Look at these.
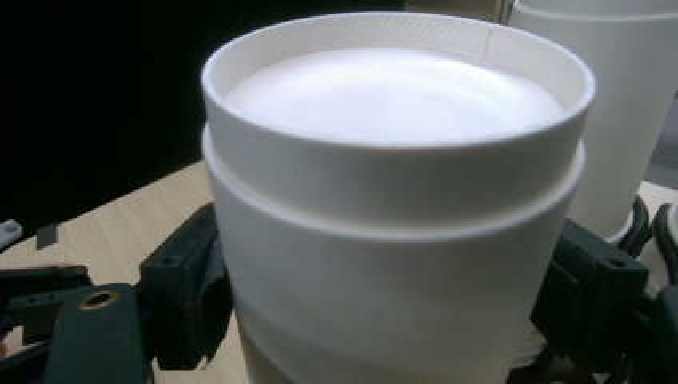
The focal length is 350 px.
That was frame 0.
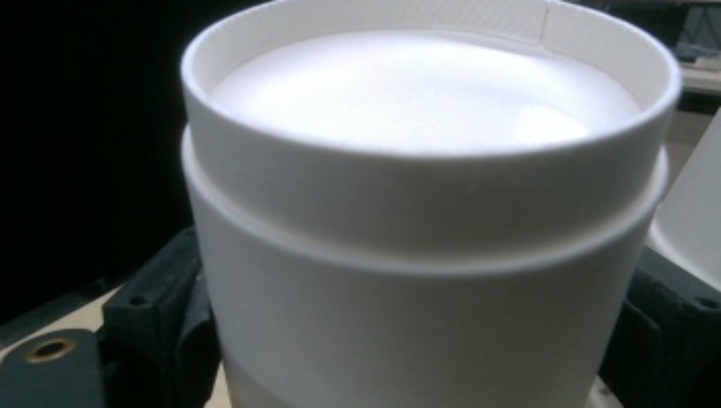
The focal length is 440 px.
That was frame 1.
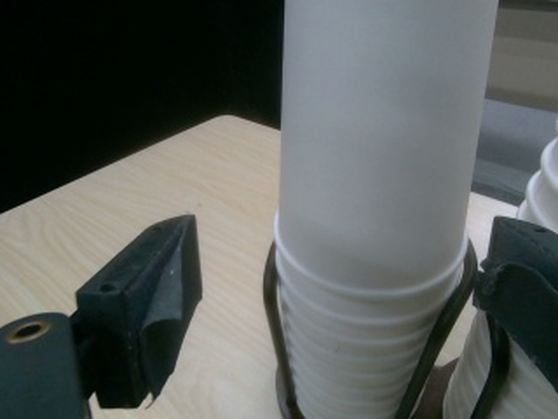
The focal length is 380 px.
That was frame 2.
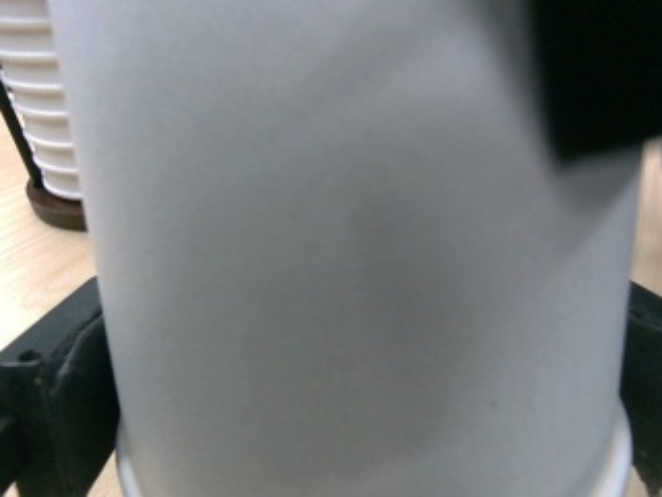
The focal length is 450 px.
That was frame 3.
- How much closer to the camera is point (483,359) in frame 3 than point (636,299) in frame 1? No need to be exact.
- 2 centimeters.
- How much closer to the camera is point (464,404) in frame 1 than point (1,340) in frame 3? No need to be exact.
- 13 centimeters.
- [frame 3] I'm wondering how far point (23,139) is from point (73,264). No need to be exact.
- 8 centimeters.
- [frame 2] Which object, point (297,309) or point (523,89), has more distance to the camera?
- Point (523,89).
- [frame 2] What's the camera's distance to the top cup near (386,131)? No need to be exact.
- 12 centimeters.
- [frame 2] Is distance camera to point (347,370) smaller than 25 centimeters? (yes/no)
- Yes.
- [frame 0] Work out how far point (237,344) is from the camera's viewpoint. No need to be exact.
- 29 centimeters.
